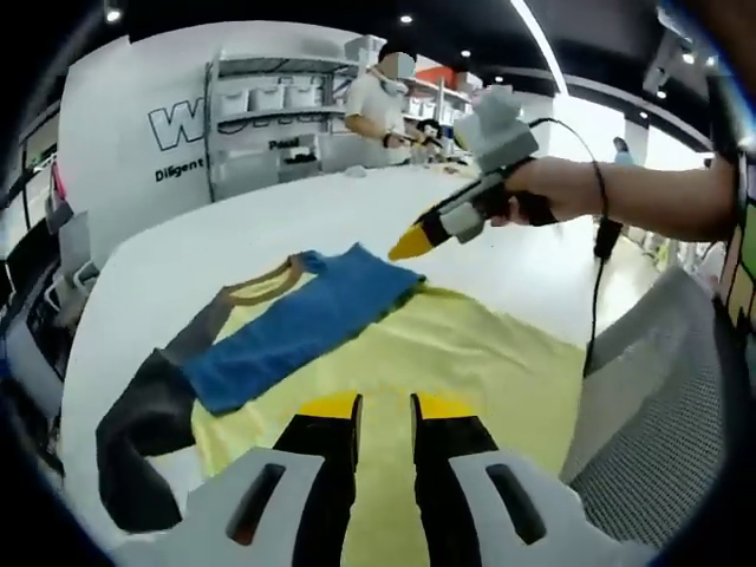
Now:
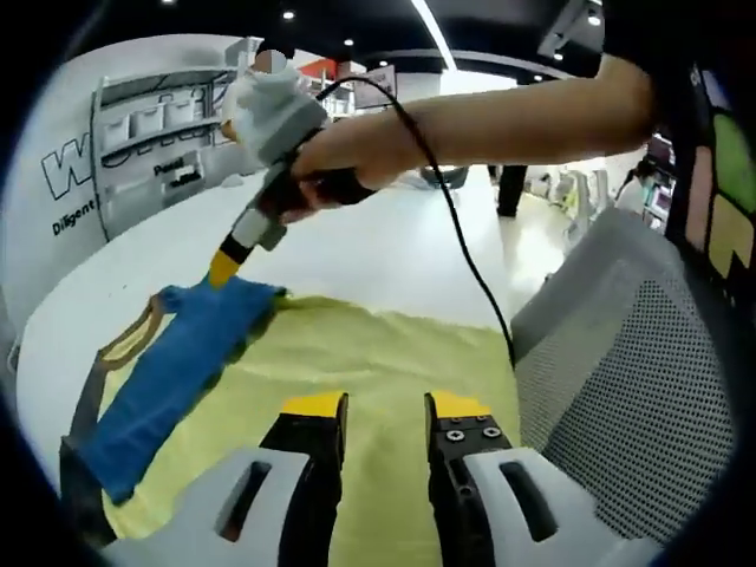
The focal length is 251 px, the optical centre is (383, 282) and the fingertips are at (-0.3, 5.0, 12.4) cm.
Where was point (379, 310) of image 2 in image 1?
[496, 310]
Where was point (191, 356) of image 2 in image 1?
[334, 310]
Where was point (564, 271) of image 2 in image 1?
[634, 310]
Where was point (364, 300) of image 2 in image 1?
[484, 300]
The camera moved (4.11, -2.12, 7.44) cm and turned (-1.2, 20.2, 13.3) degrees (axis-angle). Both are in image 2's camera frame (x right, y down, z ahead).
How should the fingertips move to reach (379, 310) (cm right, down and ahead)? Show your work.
In image 1: (496, 310)
Lens distortion: too large to triangulate
Depth ≈ 26.4 cm
Right of the camera = (x - centre x) * depth / focal length = (379 - 383) * 26.4 / 251 = -0.4 cm
Down from the camera = (y - centre y) * depth / focal length = (310 - 282) * 26.4 / 251 = 2.9 cm
Offset = (right, down, depth) - fingertips = (-0.4, 2.9, 26.4) - (-0.3, 5.0, 12.4) = (-0.1, -2.1, 14.0) cm
If I closed now, would that point be between the fingertips? no
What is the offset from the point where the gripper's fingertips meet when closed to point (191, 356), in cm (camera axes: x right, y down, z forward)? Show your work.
In image 1: (334, 310)
Lens distortion: too large to triangulate
Depth ≈ 18.5 cm
Right of the camera ≈ -18.8 cm
Down from the camera ≈ 7.2 cm
Offset = (right, down, depth) - fingertips = (-18.8, 7.2, 18.5) - (-0.3, 5.0, 12.4) = (-18.5, 2.2, 6.1) cm
If I closed now, would that point be between the fingertips? no
